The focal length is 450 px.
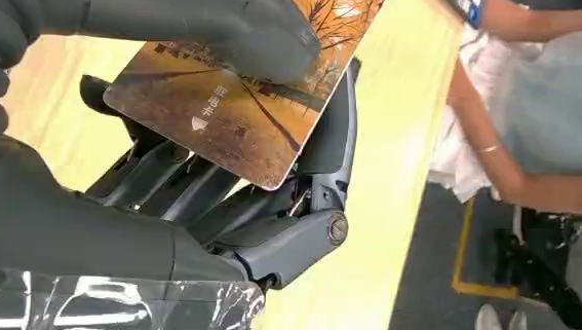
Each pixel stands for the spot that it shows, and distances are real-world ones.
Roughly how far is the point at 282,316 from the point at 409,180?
8.60 inches

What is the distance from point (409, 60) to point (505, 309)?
5.993 ft

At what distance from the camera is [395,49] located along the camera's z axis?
19.35 inches

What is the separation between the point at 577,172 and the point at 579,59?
203mm

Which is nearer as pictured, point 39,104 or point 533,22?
point 39,104

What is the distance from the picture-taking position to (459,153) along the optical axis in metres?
0.84

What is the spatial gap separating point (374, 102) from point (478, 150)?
1.401 ft

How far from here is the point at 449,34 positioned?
1.812 ft

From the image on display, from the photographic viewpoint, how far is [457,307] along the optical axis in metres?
1.80

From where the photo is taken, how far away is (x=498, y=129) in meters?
0.84

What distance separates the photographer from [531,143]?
0.81 metres

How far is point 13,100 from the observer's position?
0.27 metres

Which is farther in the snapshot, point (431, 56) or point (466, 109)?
point (466, 109)

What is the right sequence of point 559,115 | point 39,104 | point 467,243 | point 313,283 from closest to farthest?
point 39,104 < point 313,283 < point 559,115 < point 467,243

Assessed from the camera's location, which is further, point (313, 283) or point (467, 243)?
point (467, 243)

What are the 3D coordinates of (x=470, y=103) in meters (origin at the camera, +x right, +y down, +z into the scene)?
(0.322, -0.111, 0.776)

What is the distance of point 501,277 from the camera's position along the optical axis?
1853 millimetres

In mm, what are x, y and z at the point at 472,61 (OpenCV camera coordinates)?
(354, -202, 837)

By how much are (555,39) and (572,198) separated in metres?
0.30

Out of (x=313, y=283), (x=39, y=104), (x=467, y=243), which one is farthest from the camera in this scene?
(x=467, y=243)

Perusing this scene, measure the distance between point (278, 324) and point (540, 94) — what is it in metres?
0.66

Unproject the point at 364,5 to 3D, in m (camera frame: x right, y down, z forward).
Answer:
(0.022, -0.047, 0.127)

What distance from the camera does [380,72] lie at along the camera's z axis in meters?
0.48
